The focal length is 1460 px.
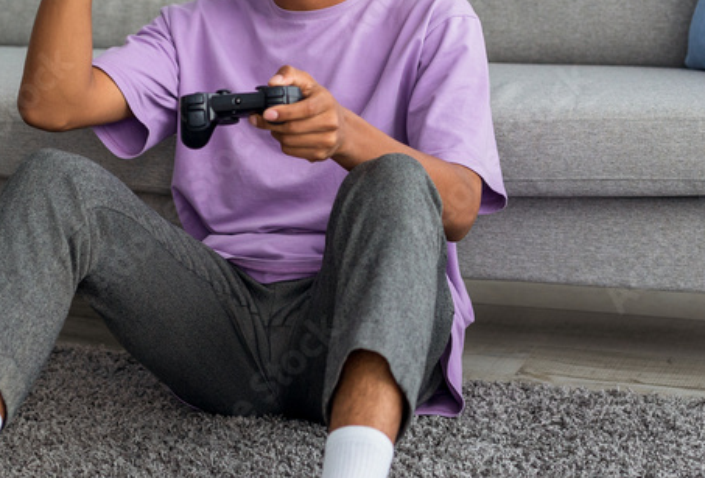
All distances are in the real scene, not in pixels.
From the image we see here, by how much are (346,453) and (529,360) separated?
91 centimetres

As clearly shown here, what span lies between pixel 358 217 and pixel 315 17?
394 mm

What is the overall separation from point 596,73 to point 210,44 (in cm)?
77

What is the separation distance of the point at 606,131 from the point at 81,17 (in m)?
0.76

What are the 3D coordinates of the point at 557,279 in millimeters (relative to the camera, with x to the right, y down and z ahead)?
(293, 58, 2096)

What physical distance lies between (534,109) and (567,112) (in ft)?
0.15

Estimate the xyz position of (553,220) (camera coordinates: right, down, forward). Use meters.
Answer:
(0.29, -0.03, 2.09)

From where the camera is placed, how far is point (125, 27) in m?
2.59

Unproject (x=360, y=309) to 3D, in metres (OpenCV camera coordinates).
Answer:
(0.01, 0.07, 1.37)

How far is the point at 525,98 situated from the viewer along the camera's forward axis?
2092 mm

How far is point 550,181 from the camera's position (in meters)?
2.05

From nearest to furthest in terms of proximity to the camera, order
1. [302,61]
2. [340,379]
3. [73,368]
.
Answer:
1. [340,379]
2. [302,61]
3. [73,368]

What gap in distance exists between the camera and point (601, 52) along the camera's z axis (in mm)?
2447

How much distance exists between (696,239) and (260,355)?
2.29ft

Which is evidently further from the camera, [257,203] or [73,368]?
[73,368]

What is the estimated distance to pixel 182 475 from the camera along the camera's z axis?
1.73 m

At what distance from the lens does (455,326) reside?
170 centimetres

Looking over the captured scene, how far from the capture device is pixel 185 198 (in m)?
1.80

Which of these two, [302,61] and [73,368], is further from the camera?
[73,368]

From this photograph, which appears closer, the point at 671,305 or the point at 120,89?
the point at 120,89

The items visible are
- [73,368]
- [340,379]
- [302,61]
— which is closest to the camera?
[340,379]

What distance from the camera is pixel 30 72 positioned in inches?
66.2

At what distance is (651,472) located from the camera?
175cm
